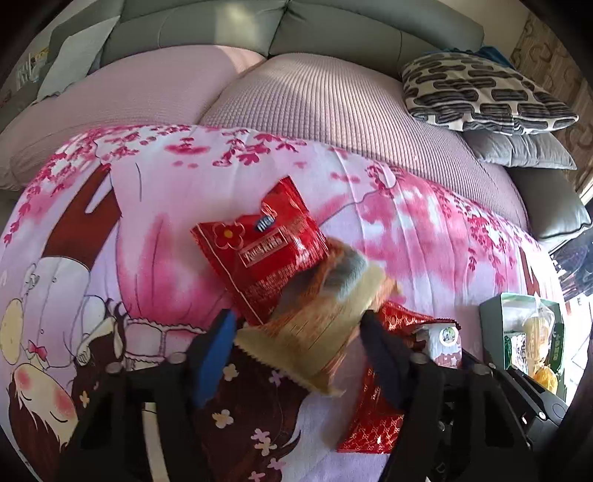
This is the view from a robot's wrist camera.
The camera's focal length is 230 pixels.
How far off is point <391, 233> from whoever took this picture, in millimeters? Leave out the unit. 194
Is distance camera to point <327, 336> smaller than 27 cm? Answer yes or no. Yes.
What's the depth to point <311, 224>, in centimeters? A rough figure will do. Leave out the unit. 15
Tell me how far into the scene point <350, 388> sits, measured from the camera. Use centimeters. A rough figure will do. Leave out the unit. 13
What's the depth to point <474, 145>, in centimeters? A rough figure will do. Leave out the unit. 32
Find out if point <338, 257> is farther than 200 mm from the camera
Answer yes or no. No.
